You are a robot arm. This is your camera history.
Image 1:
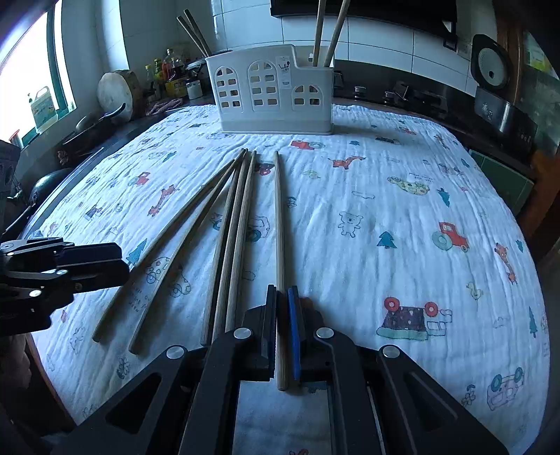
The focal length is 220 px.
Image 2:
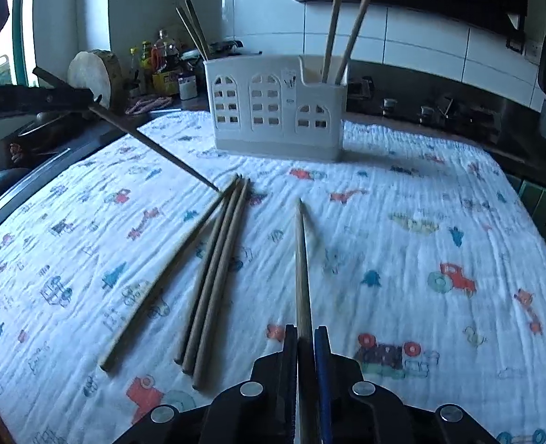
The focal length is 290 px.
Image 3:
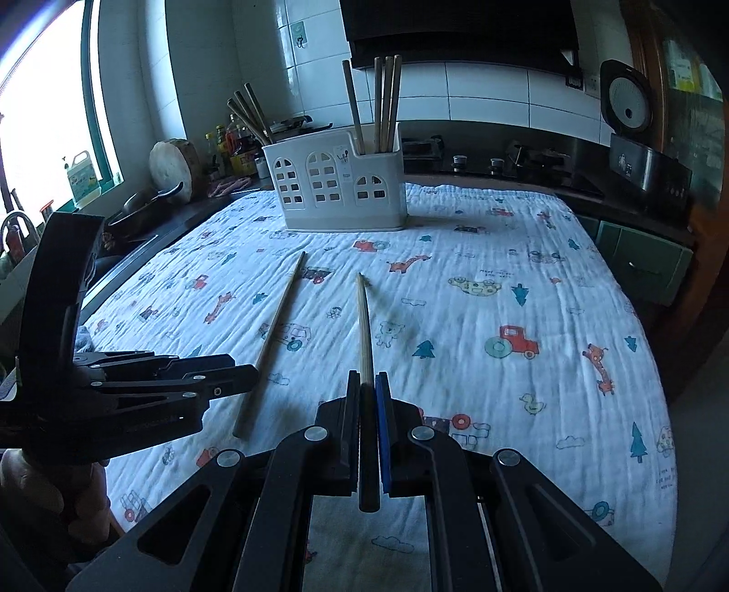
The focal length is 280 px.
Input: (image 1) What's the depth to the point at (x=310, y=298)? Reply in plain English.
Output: The point at (x=310, y=298) appears at a camera distance of 12.9 cm.
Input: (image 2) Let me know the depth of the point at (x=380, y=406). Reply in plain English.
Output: From where the picture was taken, the point at (x=380, y=406) is about 6.1 cm away.
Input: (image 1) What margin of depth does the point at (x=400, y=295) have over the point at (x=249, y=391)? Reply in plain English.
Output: Along the optical axis, the point at (x=400, y=295) lies beyond the point at (x=249, y=391) by 3.0 cm.
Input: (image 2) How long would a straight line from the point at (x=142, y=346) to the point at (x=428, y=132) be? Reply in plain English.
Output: The distance separating the point at (x=142, y=346) and the point at (x=428, y=132) is roughly 63.3 cm.
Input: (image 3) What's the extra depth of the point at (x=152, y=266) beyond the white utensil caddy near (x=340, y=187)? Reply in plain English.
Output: Relative to the camera, the point at (x=152, y=266) is deeper than the white utensil caddy near (x=340, y=187) by 9.3 cm.
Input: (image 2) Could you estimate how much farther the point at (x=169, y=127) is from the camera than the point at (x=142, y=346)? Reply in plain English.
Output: The camera's distance to the point at (x=169, y=127) is greater than its distance to the point at (x=142, y=346) by 43.0 cm.
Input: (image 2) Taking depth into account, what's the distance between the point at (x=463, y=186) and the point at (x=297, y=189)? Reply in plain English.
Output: The point at (x=463, y=186) and the point at (x=297, y=189) sit about 23.5 cm from each other.
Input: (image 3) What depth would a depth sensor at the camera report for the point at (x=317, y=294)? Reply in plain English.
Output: The camera is separated from the point at (x=317, y=294) by 27.6 cm.
